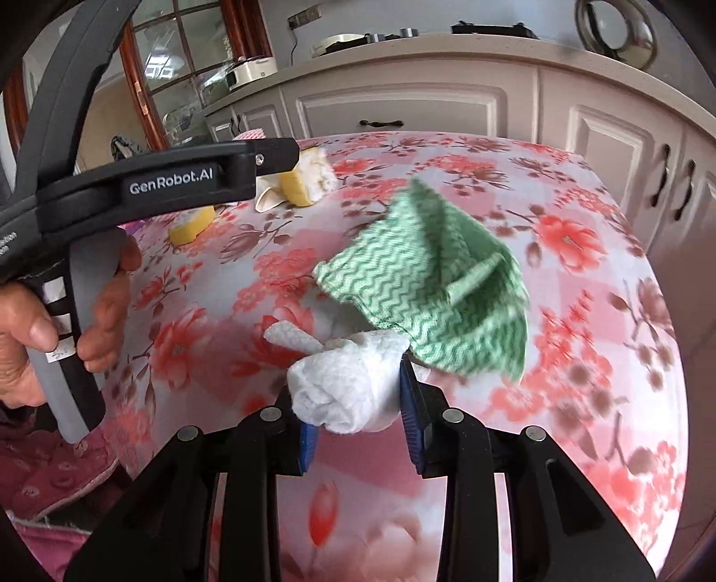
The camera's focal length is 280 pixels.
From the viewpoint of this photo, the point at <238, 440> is 6.3cm away.
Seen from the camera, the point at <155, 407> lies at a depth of 14.6cm.
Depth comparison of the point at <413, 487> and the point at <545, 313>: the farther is the point at <545, 313>.
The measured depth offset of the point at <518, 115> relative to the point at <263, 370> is 20.9cm.
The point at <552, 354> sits 12.6cm from the camera.
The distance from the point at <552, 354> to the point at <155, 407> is 26.2cm.
